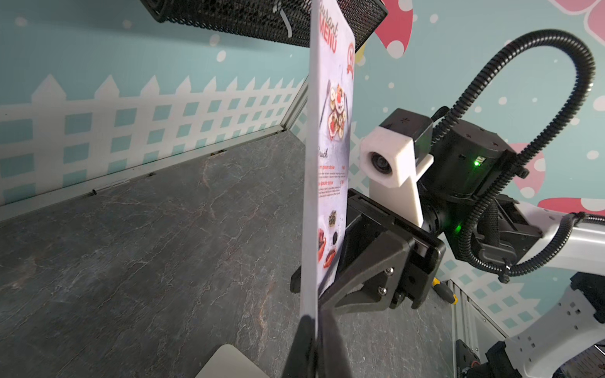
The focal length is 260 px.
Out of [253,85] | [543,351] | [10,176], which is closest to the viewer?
[10,176]

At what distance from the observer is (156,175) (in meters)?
0.48

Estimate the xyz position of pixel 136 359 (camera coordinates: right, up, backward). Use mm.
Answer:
(-189, -182, -310)

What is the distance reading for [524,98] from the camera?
59.8cm

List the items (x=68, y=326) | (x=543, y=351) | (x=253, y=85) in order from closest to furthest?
1. (x=68, y=326)
2. (x=543, y=351)
3. (x=253, y=85)

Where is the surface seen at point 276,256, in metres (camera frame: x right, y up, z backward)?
(-0.049, -0.123, -0.511)

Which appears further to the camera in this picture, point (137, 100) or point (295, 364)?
point (137, 100)

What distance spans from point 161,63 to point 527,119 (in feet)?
2.60

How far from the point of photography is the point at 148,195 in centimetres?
44.6

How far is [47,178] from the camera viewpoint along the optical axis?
37.6cm

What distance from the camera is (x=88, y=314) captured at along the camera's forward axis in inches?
12.32

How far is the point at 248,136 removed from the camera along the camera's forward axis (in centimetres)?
74.7

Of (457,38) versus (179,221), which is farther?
(457,38)

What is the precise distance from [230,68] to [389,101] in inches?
18.08

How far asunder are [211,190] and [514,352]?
0.65m

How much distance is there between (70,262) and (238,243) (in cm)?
22.5

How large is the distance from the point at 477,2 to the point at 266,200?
2.155ft

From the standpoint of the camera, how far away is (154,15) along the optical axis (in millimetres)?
155

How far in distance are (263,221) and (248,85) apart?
294 millimetres

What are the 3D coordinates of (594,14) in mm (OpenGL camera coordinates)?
(606, 338, -501)

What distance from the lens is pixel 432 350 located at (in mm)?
582

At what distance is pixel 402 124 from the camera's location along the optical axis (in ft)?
0.53

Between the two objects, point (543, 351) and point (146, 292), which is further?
point (543, 351)
